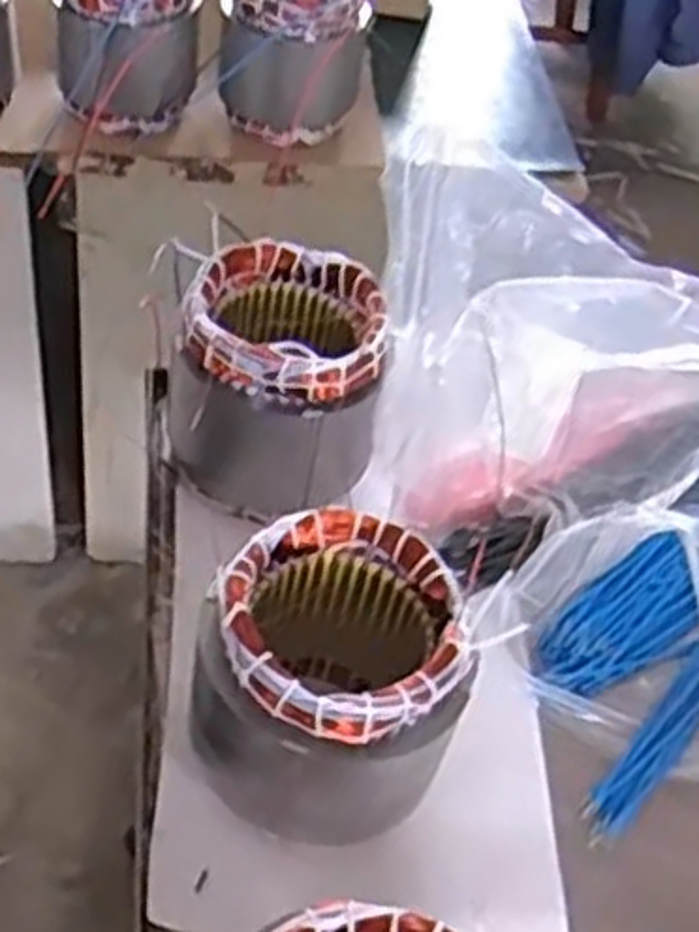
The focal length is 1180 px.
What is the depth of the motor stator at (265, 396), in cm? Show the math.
Opposite edges: (272, 238), (272, 520)
Real size ≈ 20.7 cm
Size in pixels = 520 - 238 = 282 px
Depth = focal length · real size / size in pixels = 1180 · 20.7 / 282 = 86.6 cm
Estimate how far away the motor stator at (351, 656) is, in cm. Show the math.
Opposite edges: (334, 507), (334, 844)
Real size ≈ 19.6 cm
Size in pixels = 844 - 507 = 337 px
Depth = focal length · real size / size in pixels = 1180 · 19.6 / 337 = 68.6 cm
